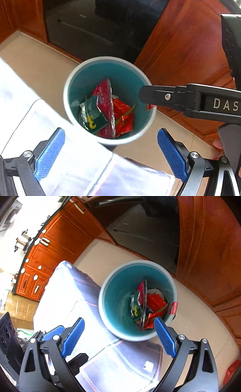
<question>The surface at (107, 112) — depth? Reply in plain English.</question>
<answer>Around 0.398 m.</answer>
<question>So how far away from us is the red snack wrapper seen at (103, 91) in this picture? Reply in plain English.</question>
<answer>It's roughly 0.429 m from the lens.</answer>
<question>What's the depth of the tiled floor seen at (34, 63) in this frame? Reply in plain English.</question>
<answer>About 0.679 m.</answer>
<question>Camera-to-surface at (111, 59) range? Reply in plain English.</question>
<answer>It's about 0.345 m away.</answer>
